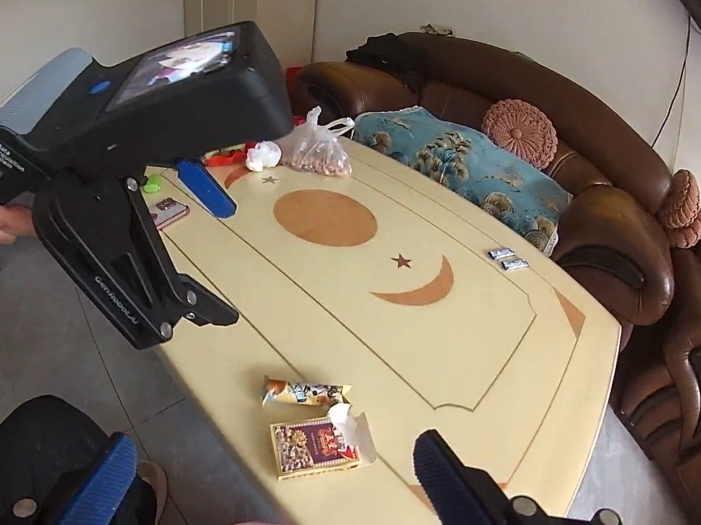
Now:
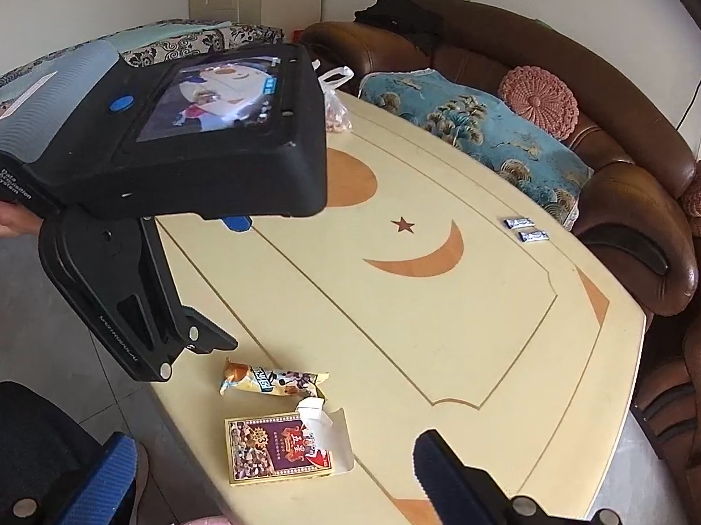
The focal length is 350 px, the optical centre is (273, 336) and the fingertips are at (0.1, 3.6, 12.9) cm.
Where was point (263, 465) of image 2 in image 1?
[304, 459]
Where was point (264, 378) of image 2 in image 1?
[300, 390]
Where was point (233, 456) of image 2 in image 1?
[278, 454]
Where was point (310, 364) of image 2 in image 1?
[333, 378]
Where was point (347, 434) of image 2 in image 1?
[369, 432]
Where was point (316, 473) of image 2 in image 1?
[347, 464]
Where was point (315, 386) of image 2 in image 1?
[341, 395]
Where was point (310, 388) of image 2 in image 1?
[337, 397]
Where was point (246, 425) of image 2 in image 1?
[287, 428]
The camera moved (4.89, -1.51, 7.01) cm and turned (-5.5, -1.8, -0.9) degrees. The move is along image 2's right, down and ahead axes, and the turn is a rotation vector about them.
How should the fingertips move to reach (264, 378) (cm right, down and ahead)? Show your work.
In image 1: (300, 390)
Lens distortion: small
Corrected for the turn = (300, 390) rotated by (5.5, 1.8, 0.9) degrees = (310, 357)
Disparity in x = 310 - 264 = 46 px
Pixels from centre = 310 - 273 = 37 px
Depth = (focal length * move right - pixels from centre * move ahead) / disparity = (350 * 4.89 - 37 * 7.01) / 46 = (1711.5 - 259.37) / 46 = 1452.13 / 46 = 31.6 cm
Right of the camera = (x - centre x) * depth / focal length = (264 - 273) * 31.6 / 350 = -0.8 cm
Down from the camera = (y - centre y) * depth / focal length = (378 - 336) * 31.6 / 350 = 3.8 cm
From the fingertips = (right, down, depth) - fingertips = (-0.8, 3.8, 31.6) - (0.1, 3.6, 12.9) = (-0.9, 0.2, 18.7) cm
Would closing now pinch that exact spot? no
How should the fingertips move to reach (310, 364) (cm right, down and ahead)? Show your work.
In image 1: (333, 378)
Lens distortion: small
Corrected for the turn = (333, 378) rotated by (5.5, 1.8, 0.9) degrees = (344, 345)
Disparity in x = 344 - 310 = 34 px
Pixels from centre = 344 - 273 = 71 px
Depth = (focal length * move right - pixels from centre * move ahead) / disparity = (350 * 4.89 - 71 * 7.01) / 34 = (1711.5 - 497.71) / 34 = 1213.79 / 34 = 35.7 cm
Right of the camera = (x - centre x) * depth / focal length = (310 - 273) * 35.7 / 350 = 3.8 cm
Down from the camera = (y - centre y) * depth / focal length = (364 - 336) * 35.7 / 350 = 2.9 cm
From the fingertips = (right, down, depth) - fingertips = (3.8, 2.9, 35.7) - (0.1, 3.6, 12.9) = (3.7, -0.7, 22.8) cm
Would closing now pinch that exact spot? no
